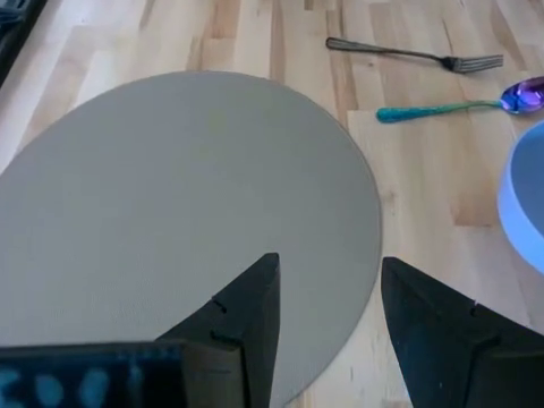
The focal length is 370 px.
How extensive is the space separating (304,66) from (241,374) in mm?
426

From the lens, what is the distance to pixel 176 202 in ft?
1.170

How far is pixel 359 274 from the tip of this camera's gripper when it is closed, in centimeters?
21.1

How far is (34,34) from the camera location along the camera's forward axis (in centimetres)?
50.1

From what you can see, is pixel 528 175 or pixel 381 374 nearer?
pixel 381 374

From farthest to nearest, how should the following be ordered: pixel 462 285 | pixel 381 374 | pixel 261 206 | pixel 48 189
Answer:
pixel 48 189, pixel 261 206, pixel 462 285, pixel 381 374

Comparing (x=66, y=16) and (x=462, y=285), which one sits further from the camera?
(x=66, y=16)

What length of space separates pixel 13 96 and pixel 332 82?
369 millimetres

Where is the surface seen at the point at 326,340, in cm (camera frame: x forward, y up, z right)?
(28.4, -10.7, 4.3)

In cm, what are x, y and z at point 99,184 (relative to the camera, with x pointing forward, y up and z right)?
(37.4, 1.9, -16.9)

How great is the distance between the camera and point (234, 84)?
0.429 metres

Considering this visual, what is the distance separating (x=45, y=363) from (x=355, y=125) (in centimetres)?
38.2

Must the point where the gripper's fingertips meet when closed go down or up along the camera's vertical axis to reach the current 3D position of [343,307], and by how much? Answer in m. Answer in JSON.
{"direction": "down", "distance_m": 0.065}

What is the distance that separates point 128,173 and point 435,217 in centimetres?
30.1

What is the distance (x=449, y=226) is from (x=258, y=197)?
178 millimetres

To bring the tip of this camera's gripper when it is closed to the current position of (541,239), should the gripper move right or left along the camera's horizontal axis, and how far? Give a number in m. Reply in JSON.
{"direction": "right", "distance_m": 0.170}

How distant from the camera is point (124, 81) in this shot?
44.6cm

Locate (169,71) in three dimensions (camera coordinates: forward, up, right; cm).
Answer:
(44.9, 15.7, -12.1)

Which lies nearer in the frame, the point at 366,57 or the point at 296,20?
the point at 366,57

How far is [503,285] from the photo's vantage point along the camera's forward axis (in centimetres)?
29.2

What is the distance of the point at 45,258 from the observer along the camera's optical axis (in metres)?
0.339

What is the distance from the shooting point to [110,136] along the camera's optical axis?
40.3cm

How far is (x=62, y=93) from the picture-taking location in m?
0.443

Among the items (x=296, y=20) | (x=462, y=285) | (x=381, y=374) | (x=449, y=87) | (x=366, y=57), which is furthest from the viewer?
(x=296, y=20)

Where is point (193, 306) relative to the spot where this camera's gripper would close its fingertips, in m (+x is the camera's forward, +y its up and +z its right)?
(0.198, -0.064, -0.083)

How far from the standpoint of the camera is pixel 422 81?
16.28 inches

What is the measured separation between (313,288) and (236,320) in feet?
0.808
